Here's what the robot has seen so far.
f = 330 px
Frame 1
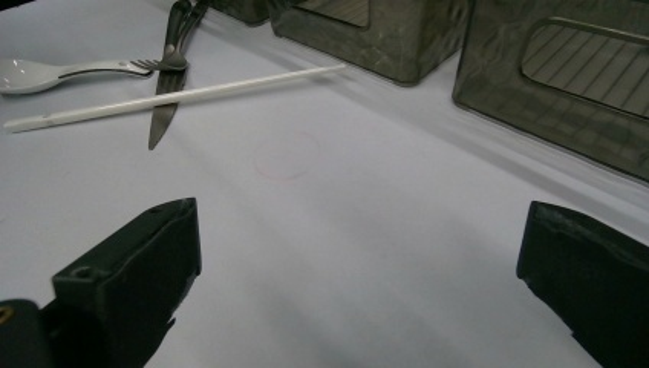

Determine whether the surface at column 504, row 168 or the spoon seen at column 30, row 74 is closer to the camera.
surface at column 504, row 168
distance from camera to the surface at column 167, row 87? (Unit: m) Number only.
0.252
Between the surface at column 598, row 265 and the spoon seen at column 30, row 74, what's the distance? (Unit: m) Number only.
0.371
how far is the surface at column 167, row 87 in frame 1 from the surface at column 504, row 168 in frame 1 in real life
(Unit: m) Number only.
0.236
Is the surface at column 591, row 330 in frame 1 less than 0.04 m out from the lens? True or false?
false
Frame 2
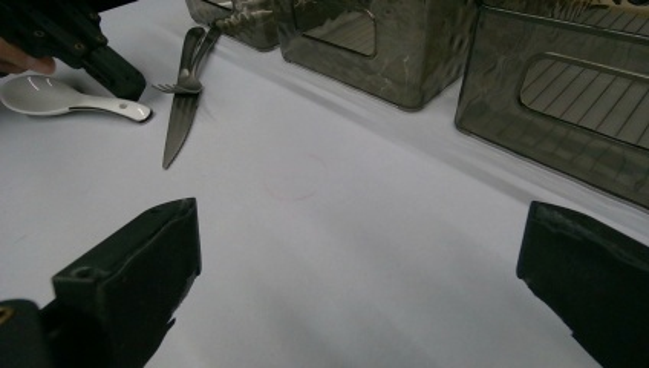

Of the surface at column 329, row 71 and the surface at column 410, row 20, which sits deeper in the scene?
surface at column 329, row 71
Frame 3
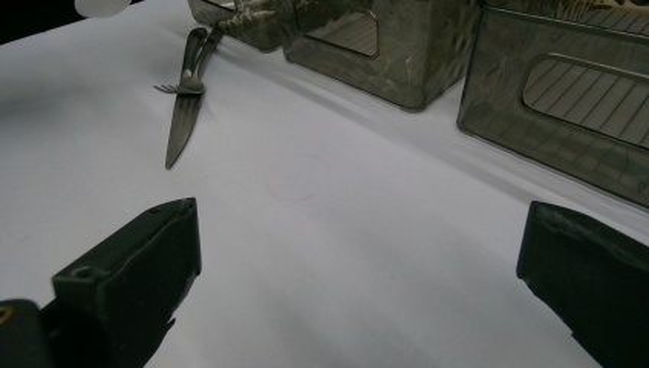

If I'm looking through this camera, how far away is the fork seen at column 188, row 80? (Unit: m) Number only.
0.291
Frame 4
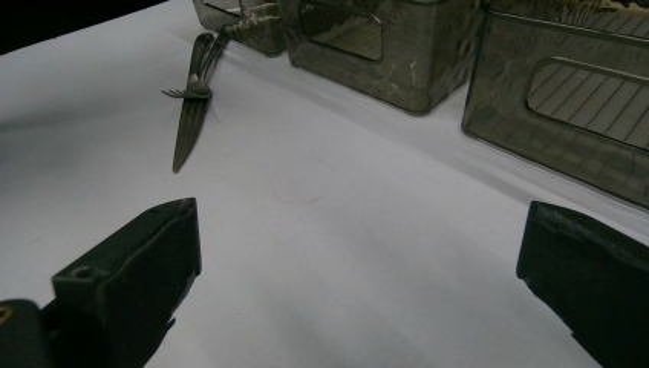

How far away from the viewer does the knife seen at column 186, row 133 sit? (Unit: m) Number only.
0.253
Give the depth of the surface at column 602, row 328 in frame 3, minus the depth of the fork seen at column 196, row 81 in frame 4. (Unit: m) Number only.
-0.233
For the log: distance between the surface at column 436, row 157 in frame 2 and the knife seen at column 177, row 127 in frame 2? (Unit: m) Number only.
0.188
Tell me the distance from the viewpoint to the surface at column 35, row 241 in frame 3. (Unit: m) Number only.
0.195
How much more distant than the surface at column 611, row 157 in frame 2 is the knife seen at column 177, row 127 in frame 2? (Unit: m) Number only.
0.090
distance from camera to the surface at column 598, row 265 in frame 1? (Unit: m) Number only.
0.063
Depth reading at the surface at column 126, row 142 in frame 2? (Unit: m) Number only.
0.247
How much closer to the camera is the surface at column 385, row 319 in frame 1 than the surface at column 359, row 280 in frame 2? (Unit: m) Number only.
0.023
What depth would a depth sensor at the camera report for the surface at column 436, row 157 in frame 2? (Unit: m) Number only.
0.201
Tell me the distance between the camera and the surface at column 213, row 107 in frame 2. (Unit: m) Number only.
0.265
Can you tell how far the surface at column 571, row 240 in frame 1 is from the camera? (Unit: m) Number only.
0.067
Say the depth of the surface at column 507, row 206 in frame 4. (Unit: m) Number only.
0.174
